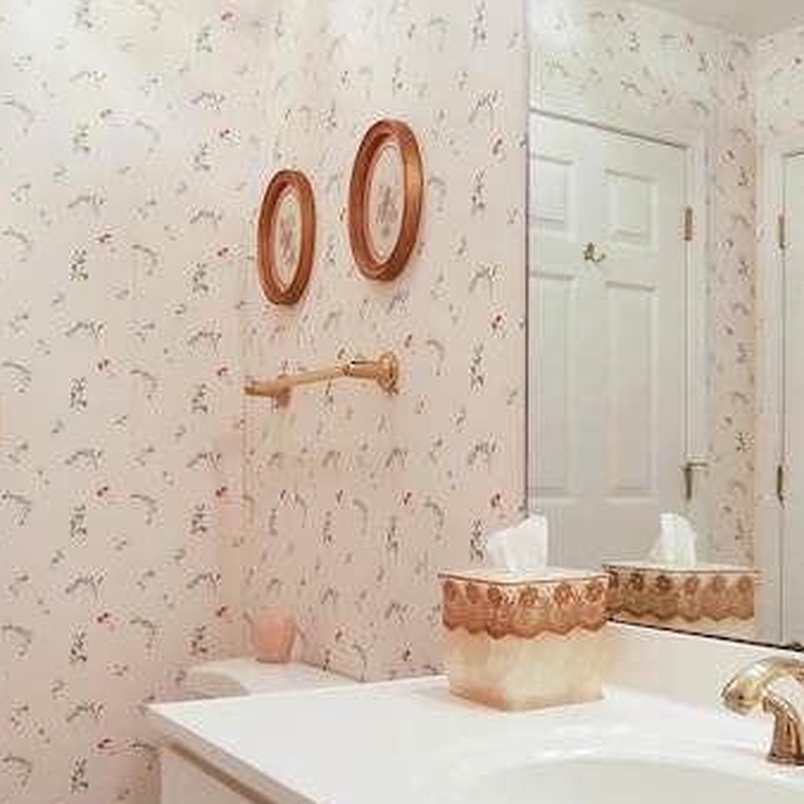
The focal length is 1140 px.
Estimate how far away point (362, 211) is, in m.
2.037
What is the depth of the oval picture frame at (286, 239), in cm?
242.8
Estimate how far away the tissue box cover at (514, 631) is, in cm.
137.0
